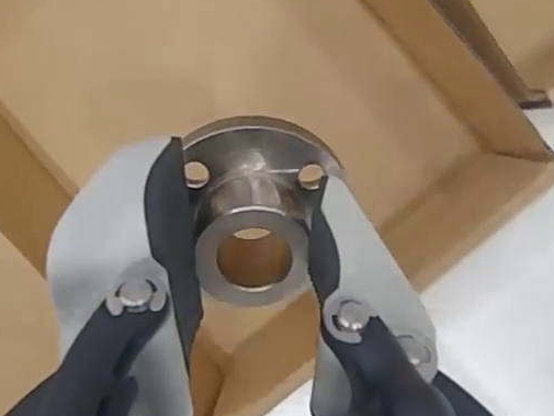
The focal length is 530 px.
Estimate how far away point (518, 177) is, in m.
0.23
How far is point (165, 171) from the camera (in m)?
0.12
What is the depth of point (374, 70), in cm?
28.2
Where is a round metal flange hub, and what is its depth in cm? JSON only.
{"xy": [255, 176], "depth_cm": 13.6}
